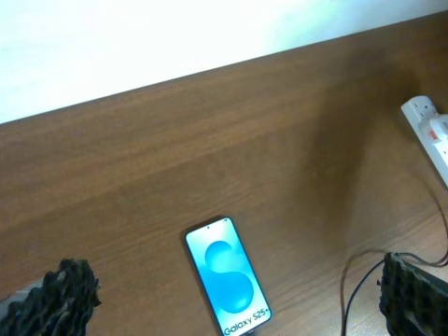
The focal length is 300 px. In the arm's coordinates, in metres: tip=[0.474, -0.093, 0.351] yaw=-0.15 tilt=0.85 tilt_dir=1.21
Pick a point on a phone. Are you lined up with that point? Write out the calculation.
Phone: at (226, 273)
Spot straight below the gripper: (179, 282)
Error right in the image ≈ 0.065 m
Error up in the image ≈ 0.013 m
Image right, in the arm's axes = (cos(yaw), sin(yaw)) = (cos(-0.15), sin(-0.15)) = (0.989, -0.149)
Image up, in the arm's axes = (-sin(yaw), cos(yaw)) = (0.149, 0.989)
Move = error right * image right + error up * image up = 0.065 * (0.989, -0.149) + 0.013 * (0.149, 0.989) = (0.066, 0.003) m
Target = tip + move = (0.474, -0.093) + (0.066, 0.003) = (0.540, -0.090) m
Distance to move = sqrt(0.066^2 + 0.003^2) = 0.066 m
Lined up (within 0.02 m)? 0.066 >= 0.02, so no
